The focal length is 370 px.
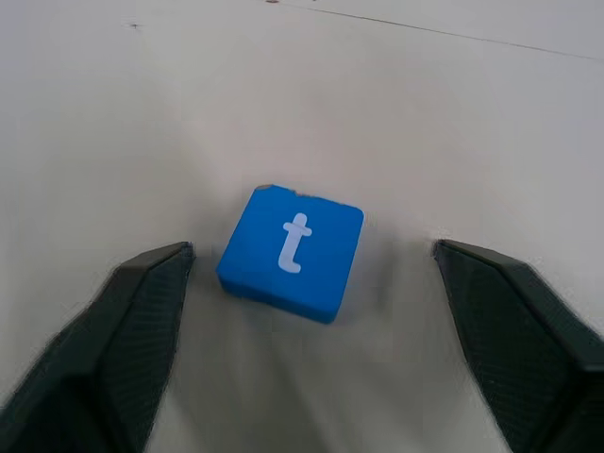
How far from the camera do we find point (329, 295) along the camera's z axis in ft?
0.282

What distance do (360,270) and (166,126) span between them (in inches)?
3.19

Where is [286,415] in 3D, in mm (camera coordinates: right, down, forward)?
(-2, 43, 84)

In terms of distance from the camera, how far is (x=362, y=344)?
0.306 ft

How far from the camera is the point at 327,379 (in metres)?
0.089

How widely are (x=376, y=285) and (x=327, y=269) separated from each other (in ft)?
0.066

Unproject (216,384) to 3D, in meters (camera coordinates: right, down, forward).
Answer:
(-0.019, 0.037, 0.087)

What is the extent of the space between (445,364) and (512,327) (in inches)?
1.02

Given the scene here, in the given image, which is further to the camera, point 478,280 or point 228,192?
point 228,192

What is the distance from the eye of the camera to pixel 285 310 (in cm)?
9.1

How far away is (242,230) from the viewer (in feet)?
0.314

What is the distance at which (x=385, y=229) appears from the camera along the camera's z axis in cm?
11.1

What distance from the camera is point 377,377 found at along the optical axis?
8.9cm

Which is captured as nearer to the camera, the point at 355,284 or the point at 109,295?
the point at 109,295

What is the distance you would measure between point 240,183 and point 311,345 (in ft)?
0.178

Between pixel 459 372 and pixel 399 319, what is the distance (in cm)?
1.8

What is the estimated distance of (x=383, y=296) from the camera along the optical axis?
3.96 inches

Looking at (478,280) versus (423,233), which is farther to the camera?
(423,233)

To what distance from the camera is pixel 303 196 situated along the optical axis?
0.333 ft

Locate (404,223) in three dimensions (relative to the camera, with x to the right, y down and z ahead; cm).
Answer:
(3.2, -0.1, 11.1)

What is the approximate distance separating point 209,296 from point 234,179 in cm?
3.8
